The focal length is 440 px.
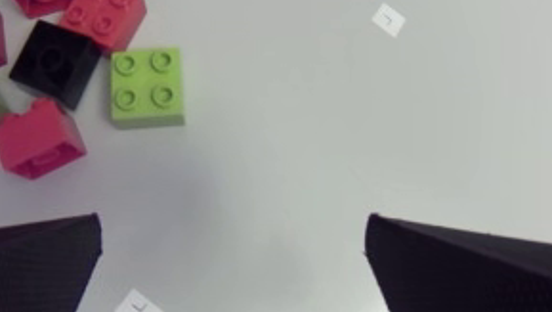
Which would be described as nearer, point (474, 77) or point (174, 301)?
point (174, 301)

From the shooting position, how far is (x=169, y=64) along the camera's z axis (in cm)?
18.2

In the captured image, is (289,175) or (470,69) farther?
(470,69)

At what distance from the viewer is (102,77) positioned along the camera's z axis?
197mm

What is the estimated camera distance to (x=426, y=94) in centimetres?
22.1

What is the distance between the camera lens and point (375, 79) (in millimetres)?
218

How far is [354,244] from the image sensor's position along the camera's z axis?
20.1 centimetres

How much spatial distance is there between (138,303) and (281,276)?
66 millimetres

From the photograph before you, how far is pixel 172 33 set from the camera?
206 millimetres

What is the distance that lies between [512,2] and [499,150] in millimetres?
104

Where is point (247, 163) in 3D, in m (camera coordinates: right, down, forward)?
(-0.013, 0.004, 0.200)

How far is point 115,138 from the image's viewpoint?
192 millimetres

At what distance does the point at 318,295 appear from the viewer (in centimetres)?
19.4

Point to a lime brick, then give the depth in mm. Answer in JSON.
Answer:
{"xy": [146, 85], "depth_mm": 180}

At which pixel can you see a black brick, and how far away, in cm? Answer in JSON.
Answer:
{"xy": [54, 64], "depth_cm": 17.7}

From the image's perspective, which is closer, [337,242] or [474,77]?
[337,242]

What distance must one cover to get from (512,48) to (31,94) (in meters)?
0.274

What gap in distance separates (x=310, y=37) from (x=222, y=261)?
0.388 ft

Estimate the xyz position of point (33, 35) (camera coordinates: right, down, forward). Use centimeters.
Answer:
(-11.2, -5.4, 17.4)
